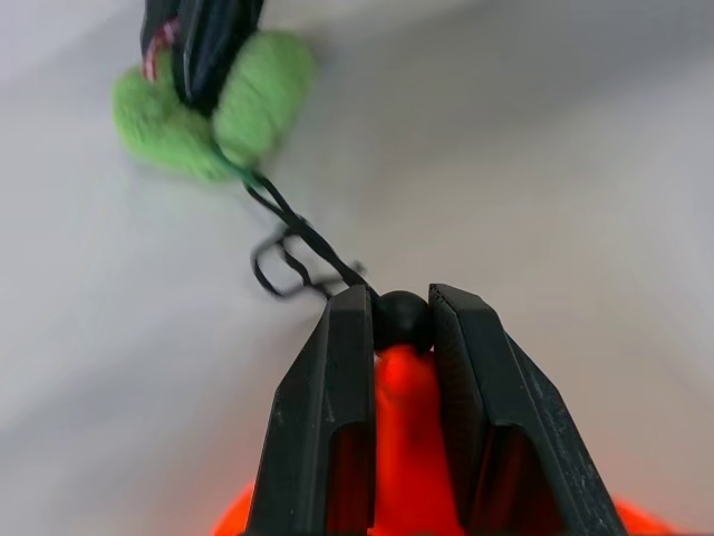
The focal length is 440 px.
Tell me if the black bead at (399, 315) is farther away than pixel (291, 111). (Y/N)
N
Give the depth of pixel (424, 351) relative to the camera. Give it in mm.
Depth: 93 millimeters.
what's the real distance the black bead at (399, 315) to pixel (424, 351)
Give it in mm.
My estimate is 9 millimeters.
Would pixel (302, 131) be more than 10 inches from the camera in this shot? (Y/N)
N
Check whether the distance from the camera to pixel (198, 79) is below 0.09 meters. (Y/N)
N
